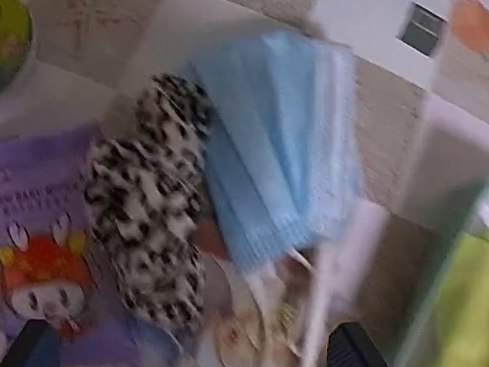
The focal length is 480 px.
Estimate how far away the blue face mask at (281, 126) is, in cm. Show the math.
Real size ≈ 8.9 cm
Endpoints: (258, 35), (312, 244)
Apparent size = √((312 - 258)² + (244 - 35)²) = 216 px
Distance = focal length · real size / apparent size = 480 · 8.9 / 216 = 19.8 cm
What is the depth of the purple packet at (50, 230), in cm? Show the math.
Real size ≈ 10.4 cm
Endpoints: (18, 139), (99, 364)
Apparent size = √((99 - 18)² + (364 - 139)²) = 239 px
Distance = focal length · real size / apparent size = 480 · 10.4 / 239 = 20.9 cm
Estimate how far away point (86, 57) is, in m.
0.214
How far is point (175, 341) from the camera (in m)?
0.200
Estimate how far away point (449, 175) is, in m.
0.198
